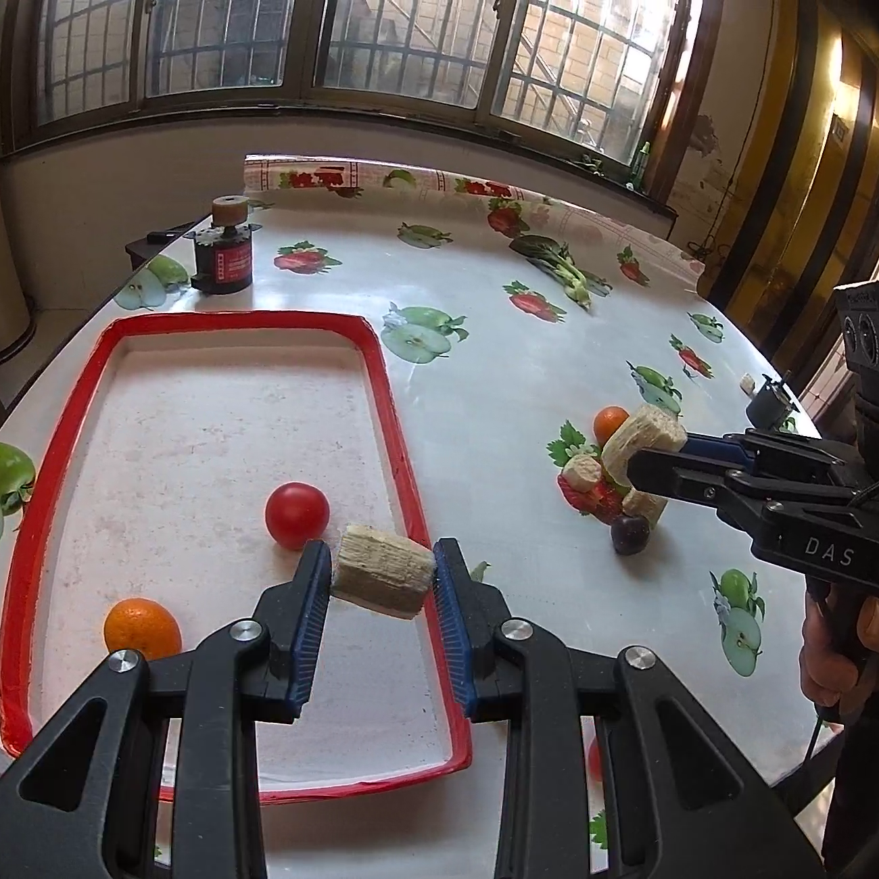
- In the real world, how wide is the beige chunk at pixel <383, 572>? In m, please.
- It measures about 0.027 m.
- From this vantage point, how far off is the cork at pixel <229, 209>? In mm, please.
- Depth: 311 mm.
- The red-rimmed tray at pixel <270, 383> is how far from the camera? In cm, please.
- Estimated at 28.6 cm.
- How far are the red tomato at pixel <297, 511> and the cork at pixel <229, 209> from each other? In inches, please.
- roughly 11.2 in
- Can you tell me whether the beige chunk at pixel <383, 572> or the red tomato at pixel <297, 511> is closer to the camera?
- That would be the beige chunk.
